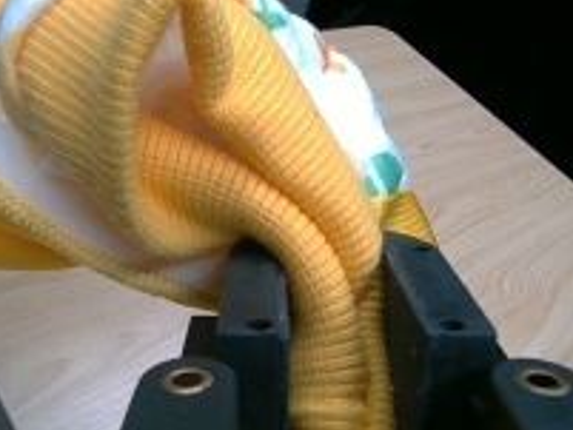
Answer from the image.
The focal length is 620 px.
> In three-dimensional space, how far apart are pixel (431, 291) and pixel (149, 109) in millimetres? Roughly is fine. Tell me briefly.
~50 millimetres
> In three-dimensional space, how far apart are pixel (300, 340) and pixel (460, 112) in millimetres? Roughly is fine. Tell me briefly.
~523 millimetres
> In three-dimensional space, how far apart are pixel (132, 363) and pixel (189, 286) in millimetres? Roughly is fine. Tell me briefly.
~208 millimetres
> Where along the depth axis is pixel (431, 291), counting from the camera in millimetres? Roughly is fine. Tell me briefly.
Estimated at 87 millimetres.
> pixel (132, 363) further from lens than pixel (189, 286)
Yes
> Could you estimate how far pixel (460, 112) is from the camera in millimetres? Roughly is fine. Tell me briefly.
The camera is 581 millimetres from pixel (460, 112).
